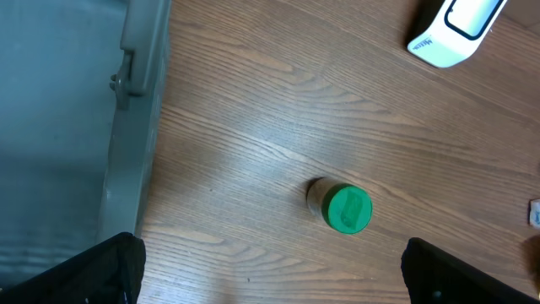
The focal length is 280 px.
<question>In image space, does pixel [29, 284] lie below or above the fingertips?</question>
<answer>Below.</answer>
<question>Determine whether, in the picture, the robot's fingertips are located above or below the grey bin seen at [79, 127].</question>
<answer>Below.</answer>
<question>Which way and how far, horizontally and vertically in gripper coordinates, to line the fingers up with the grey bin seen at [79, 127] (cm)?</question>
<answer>Left: 25.4 centimetres, then down: 5.5 centimetres.</answer>
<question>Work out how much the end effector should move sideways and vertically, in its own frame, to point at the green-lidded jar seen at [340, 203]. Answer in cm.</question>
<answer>Right: 9.1 centimetres, then down: 14.7 centimetres.</answer>
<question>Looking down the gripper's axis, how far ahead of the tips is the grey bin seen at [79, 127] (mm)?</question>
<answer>266 millimetres.</answer>
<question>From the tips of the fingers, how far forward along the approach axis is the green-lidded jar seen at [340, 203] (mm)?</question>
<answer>224 millimetres.</answer>
